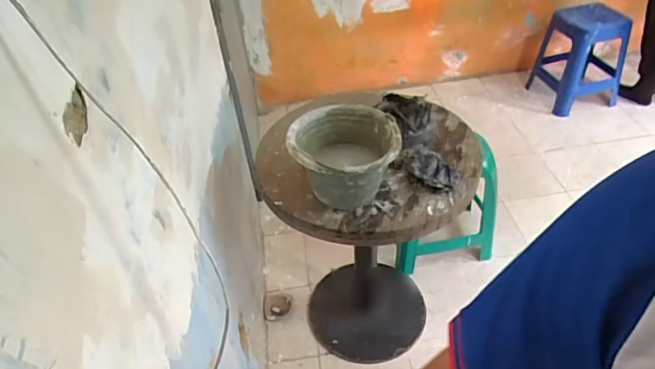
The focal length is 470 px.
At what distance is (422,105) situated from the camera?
1.205 m

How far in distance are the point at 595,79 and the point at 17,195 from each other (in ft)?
8.921

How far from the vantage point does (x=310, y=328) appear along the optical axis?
169.5 centimetres

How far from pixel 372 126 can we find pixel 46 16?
31.14 inches

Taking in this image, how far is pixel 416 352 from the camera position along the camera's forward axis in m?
1.582

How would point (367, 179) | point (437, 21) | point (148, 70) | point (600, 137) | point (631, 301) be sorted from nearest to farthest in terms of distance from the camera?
point (631, 301), point (148, 70), point (367, 179), point (600, 137), point (437, 21)

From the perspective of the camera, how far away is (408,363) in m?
1.553

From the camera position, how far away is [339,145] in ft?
3.927

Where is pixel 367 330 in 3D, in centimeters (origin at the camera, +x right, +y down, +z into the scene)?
(14.6, 52.7, 169.3)

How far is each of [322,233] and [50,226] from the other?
71.0 centimetres

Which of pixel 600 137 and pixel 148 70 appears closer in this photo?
pixel 148 70

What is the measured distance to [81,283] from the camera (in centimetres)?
47.4

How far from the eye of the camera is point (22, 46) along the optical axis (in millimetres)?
420

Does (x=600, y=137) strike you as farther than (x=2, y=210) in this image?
Yes

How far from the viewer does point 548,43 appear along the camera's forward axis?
8.226 feet

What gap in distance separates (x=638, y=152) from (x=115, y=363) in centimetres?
236.3

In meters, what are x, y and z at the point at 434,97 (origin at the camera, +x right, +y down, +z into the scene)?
(0.643, -0.523, 2.839)

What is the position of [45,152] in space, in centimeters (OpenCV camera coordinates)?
(-26.4, -3.0, 43.7)

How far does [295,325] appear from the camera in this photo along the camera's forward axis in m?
1.731

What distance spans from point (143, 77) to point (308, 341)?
3.896ft

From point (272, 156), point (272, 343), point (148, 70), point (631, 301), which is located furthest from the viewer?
point (272, 343)

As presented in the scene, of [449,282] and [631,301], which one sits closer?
[631,301]

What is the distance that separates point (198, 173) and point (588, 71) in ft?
7.168
